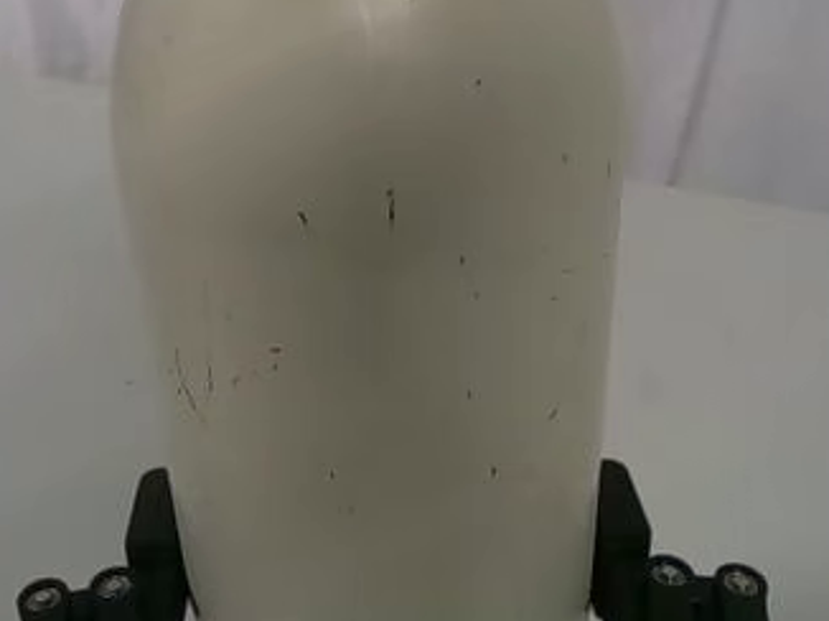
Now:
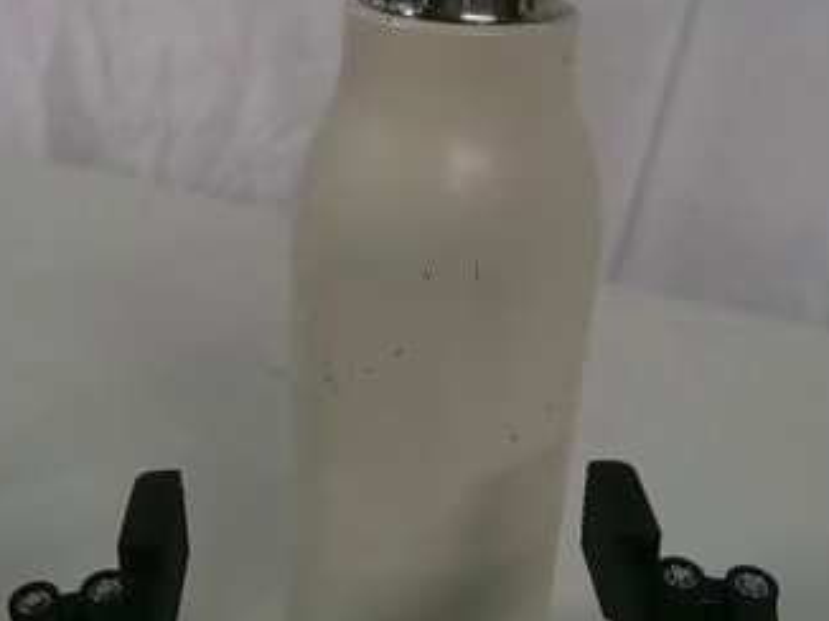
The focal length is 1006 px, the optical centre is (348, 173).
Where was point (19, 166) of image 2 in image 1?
[1, 82]
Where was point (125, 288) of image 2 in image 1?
[96, 216]
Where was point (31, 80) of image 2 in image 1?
out of view
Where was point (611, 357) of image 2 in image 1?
[668, 278]
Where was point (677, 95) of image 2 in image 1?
out of view
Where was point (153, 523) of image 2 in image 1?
on the gripper
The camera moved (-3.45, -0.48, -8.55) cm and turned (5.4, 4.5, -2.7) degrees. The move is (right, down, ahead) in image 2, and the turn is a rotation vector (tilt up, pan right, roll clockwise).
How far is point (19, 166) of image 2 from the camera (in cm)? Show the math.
Same point in image 1: (1, 82)
Lens distortion: small
Without the rotation = (1, 82) rotated by (-5.4, -4.5, 2.7) degrees = (-86, 157)
Disparity in x = -86 - 19 = -105 px
Pixels from centre = -86 - 348 = -434 px
Depth = (focal length * move right - pixels from centre * move ahead) / disparity = (1006 * (-3.45) - (-434) * (-8.55)) / (-105) = (-3470.7 - 3710.7) / (-105) = -7181.4 / (-105) = 68.4 cm
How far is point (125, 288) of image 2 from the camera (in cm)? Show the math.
Same point in image 1: (96, 216)
Lens distortion: small
Without the rotation = (96, 216) rotated by (-5.4, -4.5, 2.7) degrees = (4, 300)
Disparity in x = 4 - 125 = -121 px
Pixels from centre = 4 - 348 = -344 px
Depth = (focal length * move right - pixels from centre * move ahead) / disparity = (1006 * (-3.45) - (-344) * (-8.55)) / (-121) = (-3470.7 - 2941.2) / (-121) = -6411.9 / (-121) = 53.0 cm
